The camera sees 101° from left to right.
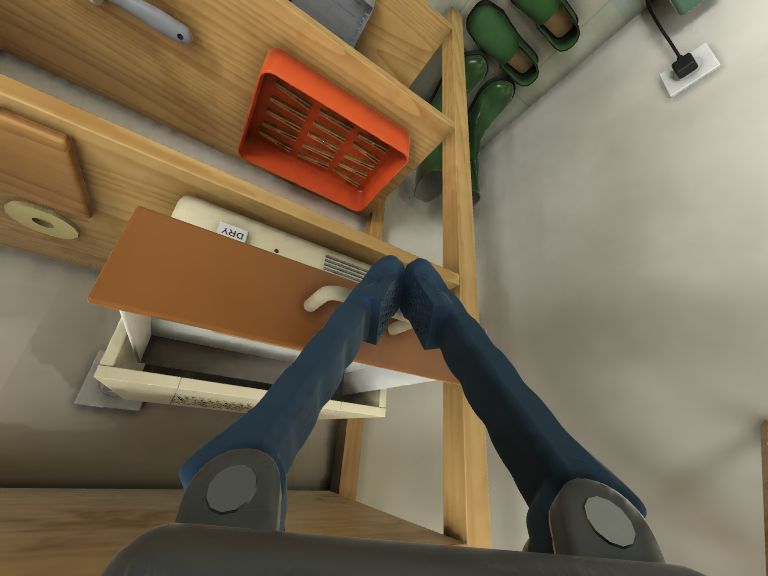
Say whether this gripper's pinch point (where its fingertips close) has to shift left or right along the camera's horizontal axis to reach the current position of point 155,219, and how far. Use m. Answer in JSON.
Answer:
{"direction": "left", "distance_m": 0.125}

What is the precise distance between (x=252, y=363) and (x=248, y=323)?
26.9 cm

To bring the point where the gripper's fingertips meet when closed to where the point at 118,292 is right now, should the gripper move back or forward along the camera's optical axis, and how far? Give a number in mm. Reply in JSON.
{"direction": "back", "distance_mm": 34}

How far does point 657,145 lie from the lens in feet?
2.343

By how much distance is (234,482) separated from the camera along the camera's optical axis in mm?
64

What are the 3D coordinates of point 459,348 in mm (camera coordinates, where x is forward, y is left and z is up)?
(123, -29, -23)

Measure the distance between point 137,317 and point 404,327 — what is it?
20.1 centimetres

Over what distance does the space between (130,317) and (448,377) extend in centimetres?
22.3

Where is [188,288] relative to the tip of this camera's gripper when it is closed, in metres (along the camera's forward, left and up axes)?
(-0.018, 0.107, -0.003)

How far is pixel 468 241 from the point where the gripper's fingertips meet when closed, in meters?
0.400

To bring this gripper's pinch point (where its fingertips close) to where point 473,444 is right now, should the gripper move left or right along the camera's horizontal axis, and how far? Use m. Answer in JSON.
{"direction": "right", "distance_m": 0.103}

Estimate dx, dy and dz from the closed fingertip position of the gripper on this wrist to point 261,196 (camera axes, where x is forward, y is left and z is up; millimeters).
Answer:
(180, 147, 99)

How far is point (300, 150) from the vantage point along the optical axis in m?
0.728

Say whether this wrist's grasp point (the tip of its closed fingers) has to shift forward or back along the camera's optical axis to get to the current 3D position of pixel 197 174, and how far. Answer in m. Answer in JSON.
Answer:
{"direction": "forward", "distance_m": 0.149}

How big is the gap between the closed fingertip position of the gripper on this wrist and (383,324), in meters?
0.037

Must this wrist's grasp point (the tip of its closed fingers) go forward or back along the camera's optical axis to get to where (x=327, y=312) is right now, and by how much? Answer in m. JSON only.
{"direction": "forward", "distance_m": 0.019}

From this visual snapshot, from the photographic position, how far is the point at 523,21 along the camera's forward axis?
892 mm

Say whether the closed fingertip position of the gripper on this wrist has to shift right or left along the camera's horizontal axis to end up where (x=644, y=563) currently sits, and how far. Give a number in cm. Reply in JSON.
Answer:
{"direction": "right", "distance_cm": 3.4}

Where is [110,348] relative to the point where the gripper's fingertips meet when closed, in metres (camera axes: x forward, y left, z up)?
(0.089, 0.238, -0.054)

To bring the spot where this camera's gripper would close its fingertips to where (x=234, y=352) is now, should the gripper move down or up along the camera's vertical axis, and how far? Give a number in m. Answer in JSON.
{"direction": "down", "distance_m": 0.084}
